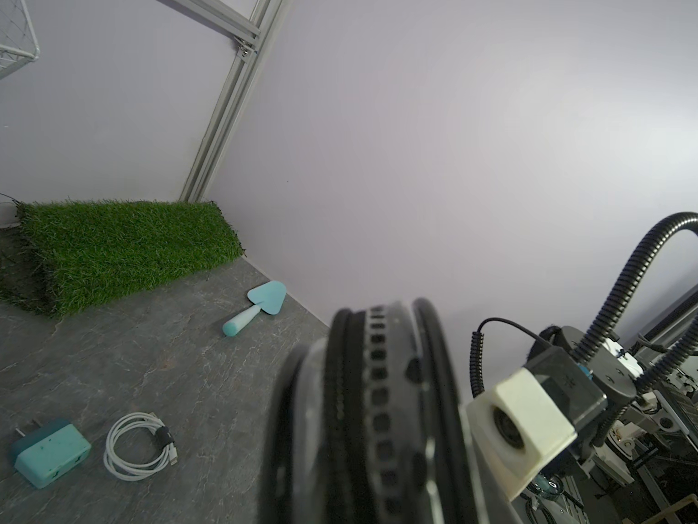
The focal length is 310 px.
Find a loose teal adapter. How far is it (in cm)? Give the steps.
Location: (50, 450)
Edges: (33, 430), (65, 473)
Span in the image = sqrt((65 - 33)**2 + (473 - 430)**2) = 54 px
Real span ~ 5.0 cm
Distance from the camera = focal length * real span / span in the image = 310 * 5.0 / 54 = 28.7 cm
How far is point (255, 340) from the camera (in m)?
0.586
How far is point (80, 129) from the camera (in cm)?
48.1
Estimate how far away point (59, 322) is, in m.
0.408
